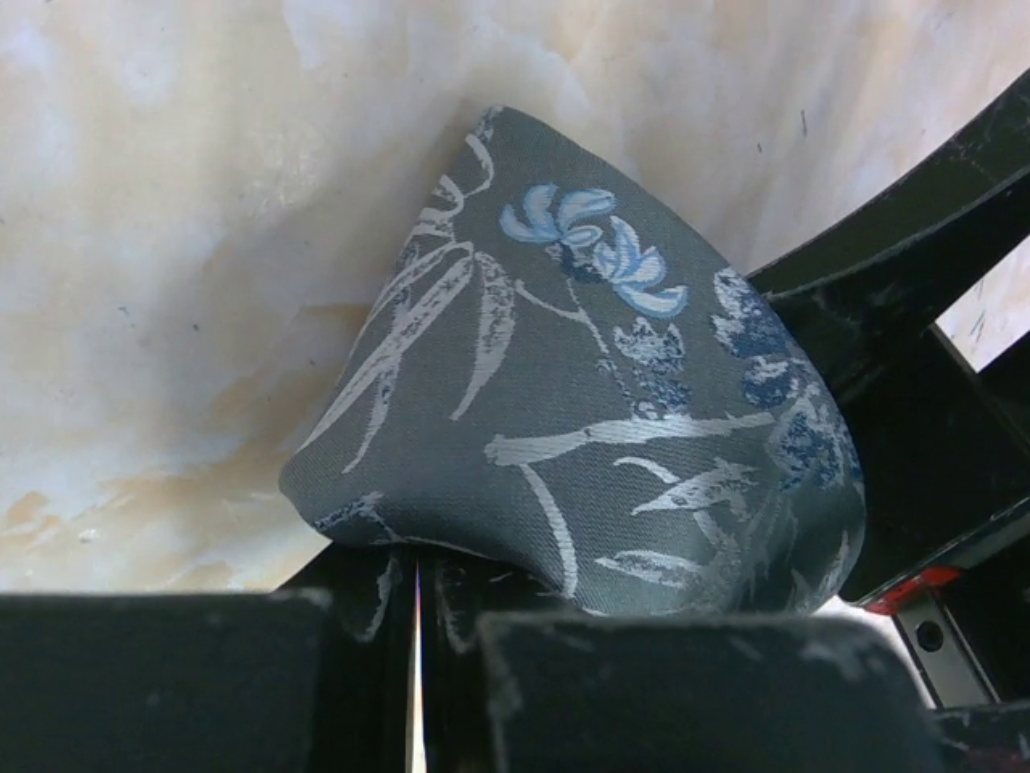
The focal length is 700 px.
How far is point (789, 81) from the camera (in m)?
0.17
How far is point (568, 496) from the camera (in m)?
0.09
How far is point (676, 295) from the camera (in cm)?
9.8
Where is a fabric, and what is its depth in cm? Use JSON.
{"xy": [583, 427], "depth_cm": 9.0}
